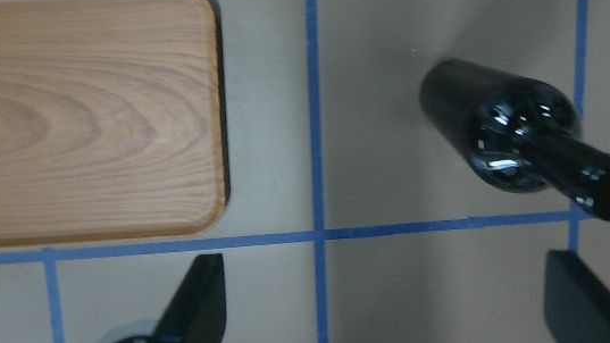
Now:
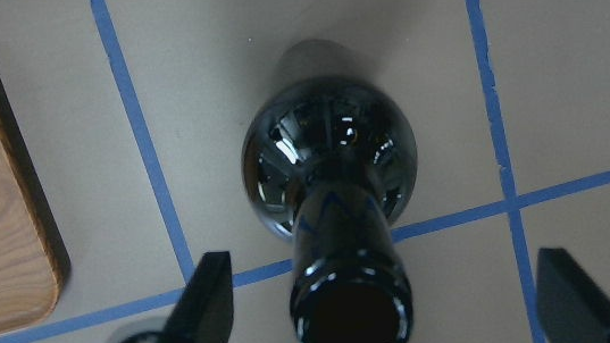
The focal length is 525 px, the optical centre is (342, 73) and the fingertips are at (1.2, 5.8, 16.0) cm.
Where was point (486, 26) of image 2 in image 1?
[586, 76]
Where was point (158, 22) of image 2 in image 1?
[350, 24]
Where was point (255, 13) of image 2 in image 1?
[421, 30]
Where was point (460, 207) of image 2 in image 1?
[533, 209]
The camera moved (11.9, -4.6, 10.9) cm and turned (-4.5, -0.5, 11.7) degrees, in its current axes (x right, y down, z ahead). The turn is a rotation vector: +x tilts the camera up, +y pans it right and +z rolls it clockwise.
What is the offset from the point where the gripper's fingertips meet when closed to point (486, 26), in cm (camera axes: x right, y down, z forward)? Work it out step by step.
In image 1: (586, 76)
Lens distortion: small
Without the rotation = (586, 76) rotated by (4.5, 0.5, -11.7) degrees = (584, -16)
Shift in x = 584 - 486 = 98 px
Pixels from centre = 584 - 342 = 242 px
Depth = (focal length * move right - pixels from centre * move ahead) / shift = (525 * 11.9 - 242 * 10.9) / 98 = (6247.5 - 2637.8) / 98 = 3609.7 / 98 = 36.8 cm
Right of the camera = (x - centre x) * depth / focal length = (486 - 342) * 36.8 / 525 = 10.1 cm
Down from the camera = (y - centre y) * depth / focal length = (26 - 73) * 36.8 / 525 = -3.3 cm
From the fingertips = (right, down, depth) - fingertips = (10.1, -3.3, 36.8) - (1.2, 5.8, 16.0) = (8.9, -9.1, 20.8) cm
Between the fingers? no
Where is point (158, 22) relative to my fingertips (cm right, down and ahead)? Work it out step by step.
In image 1: (350, 24)
Lens distortion: small
Without the rotation = (350, 24) rotated by (4.5, 0.5, -11.7) degrees = (340, -19)
Shift in x = 340 - 158 = 182 px
Pixels from centre = 340 - 342 = -2 px
Depth = (focal length * move right - pixels from centre * move ahead) / shift = (525 * 11.9 - (-2) * 10.9) / 182 = (6247.5 - (-21.8)) / 182 = 6269.3 / 182 = 34.4 cm
Right of the camera = (x - centre x) * depth / focal length = (158 - 342) * 34.4 / 525 = -12.1 cm
Down from the camera = (y - centre y) * depth / focal length = (22 - 73) * 34.4 / 525 = -3.3 cm
From the fingertips = (right, down, depth) - fingertips = (-12.1, -3.3, 34.4) - (1.2, 5.8, 16.0) = (-13.3, -9.1, 18.4) cm
Between the fingers? no
